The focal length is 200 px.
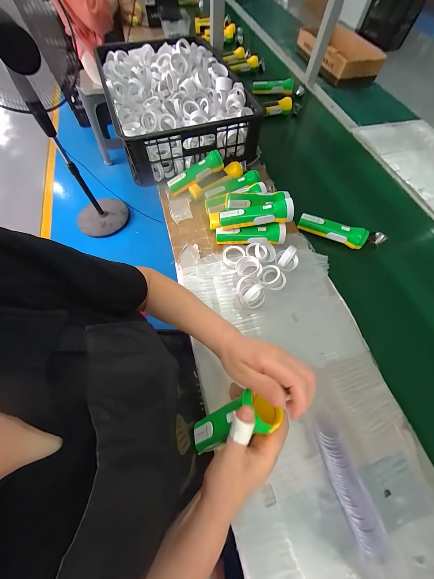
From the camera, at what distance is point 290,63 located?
0.996 metres

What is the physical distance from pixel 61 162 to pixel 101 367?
8.202 ft

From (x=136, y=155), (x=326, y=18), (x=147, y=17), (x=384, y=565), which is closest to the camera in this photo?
(x=384, y=565)

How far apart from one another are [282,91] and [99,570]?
4.052 ft

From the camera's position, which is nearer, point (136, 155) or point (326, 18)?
point (136, 155)

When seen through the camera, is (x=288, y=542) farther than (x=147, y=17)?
No

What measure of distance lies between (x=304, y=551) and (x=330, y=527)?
49 mm

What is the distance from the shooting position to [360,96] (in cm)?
94.6

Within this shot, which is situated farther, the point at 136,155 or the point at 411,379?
the point at 411,379

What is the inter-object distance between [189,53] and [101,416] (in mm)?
1021

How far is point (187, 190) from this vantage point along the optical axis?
1.869 feet

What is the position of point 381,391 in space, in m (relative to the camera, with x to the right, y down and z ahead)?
(0.305, 0.189, 0.376)

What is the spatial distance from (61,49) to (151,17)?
91.6cm

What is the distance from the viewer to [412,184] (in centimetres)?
63.3

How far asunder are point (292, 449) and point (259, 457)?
0.526ft

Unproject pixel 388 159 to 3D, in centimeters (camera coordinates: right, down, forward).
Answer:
(57.1, -43.4, 67.5)

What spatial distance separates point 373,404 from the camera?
0.367 m

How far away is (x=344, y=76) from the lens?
0.862 meters

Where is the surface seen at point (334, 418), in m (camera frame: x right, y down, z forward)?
(0.205, 0.226, 0.354)

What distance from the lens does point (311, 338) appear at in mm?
418

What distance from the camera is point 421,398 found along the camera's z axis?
639 mm

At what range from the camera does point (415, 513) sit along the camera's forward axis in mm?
311

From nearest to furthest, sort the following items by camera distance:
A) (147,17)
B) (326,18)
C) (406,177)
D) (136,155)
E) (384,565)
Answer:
(384,565) → (136,155) → (406,177) → (326,18) → (147,17)
